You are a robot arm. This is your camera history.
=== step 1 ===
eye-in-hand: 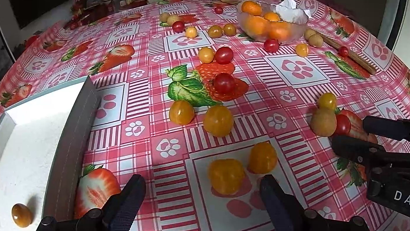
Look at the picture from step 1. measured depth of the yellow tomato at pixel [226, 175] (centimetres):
10.9
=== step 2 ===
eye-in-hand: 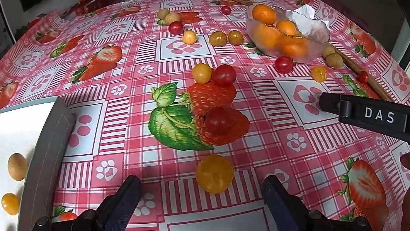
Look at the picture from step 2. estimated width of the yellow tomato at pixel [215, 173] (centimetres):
2.4
